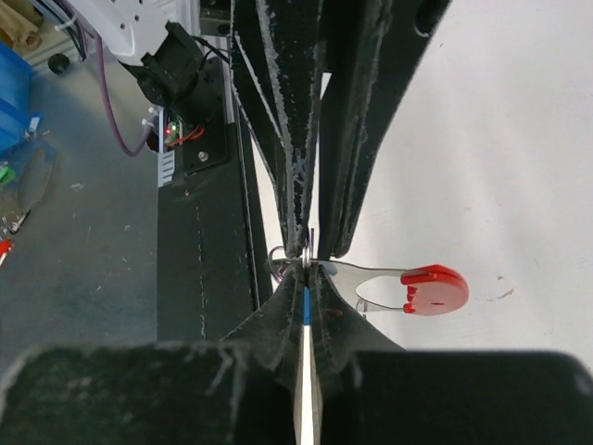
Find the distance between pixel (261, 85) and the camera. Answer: Pixel (261, 85) sits about 13.7cm away.
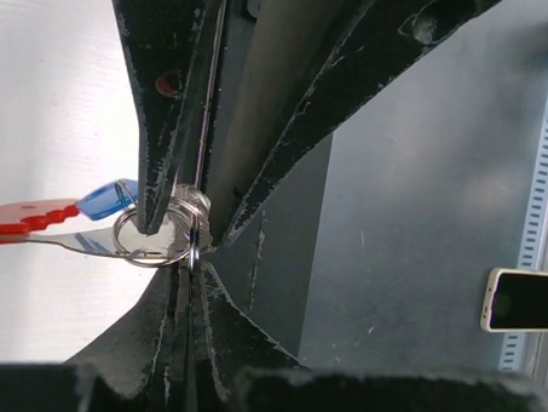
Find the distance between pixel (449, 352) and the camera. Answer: Pixel (449, 352) sits about 66.7cm away.
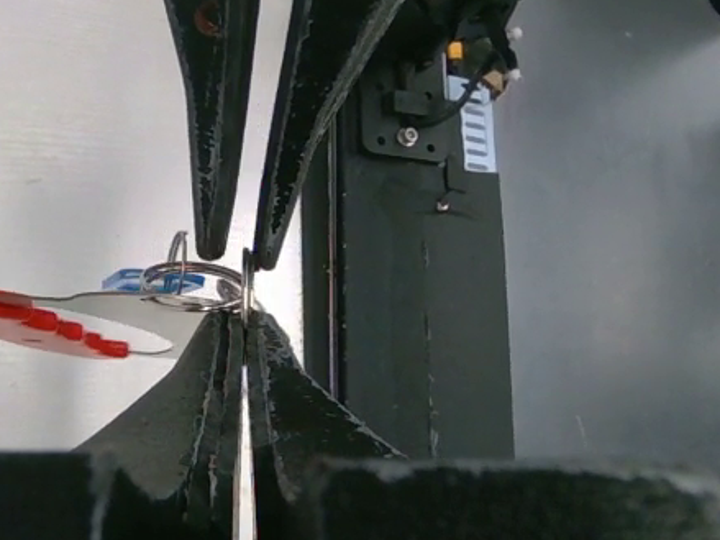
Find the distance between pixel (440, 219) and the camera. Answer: Pixel (440, 219) sits about 51.6cm away.
